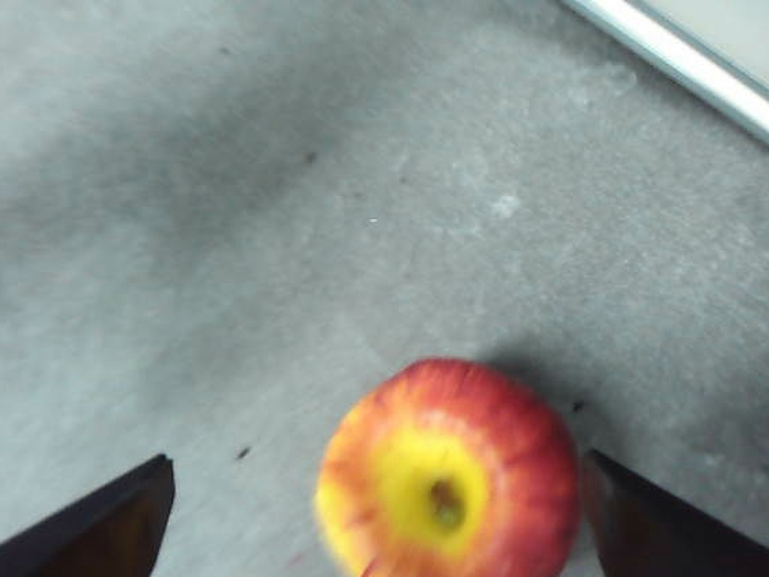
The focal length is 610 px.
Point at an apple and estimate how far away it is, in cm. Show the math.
Location: (445, 496)
Opposite edges: (331, 438), (566, 556)
Size in pixels = sqrt((566 - 331)^2 + (556 - 438)^2) = 263 px
Real size ≈ 6.7 cm
Depth = focal length * real size / size in pixels = 610 * 6.7 / 263 = 15.5 cm
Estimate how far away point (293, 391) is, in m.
0.23
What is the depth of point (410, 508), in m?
0.15
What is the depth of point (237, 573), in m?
0.22
